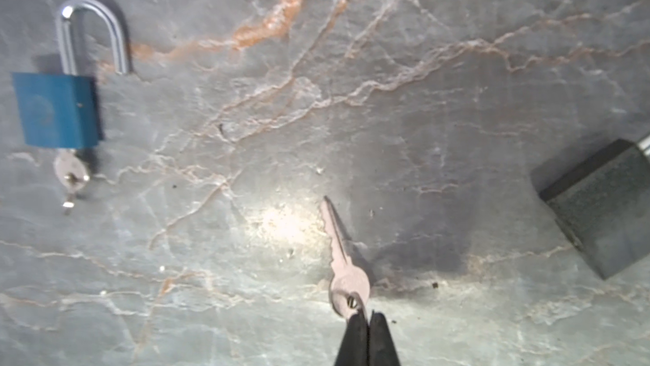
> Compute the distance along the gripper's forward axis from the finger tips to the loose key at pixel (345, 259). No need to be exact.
Something like 1 in.
